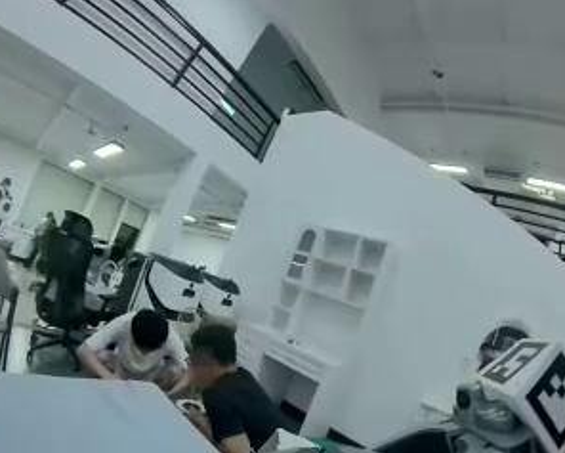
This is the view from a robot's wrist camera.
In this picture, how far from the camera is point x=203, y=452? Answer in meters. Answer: about 0.43 metres
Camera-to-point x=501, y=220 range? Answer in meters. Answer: about 2.13 metres
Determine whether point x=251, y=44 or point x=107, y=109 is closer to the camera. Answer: point x=107, y=109
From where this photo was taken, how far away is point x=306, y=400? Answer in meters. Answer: about 2.40 metres
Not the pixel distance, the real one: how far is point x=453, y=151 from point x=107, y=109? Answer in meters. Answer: about 6.66 metres
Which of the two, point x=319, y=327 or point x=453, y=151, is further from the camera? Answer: point x=453, y=151
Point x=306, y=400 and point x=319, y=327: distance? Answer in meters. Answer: about 0.74 metres
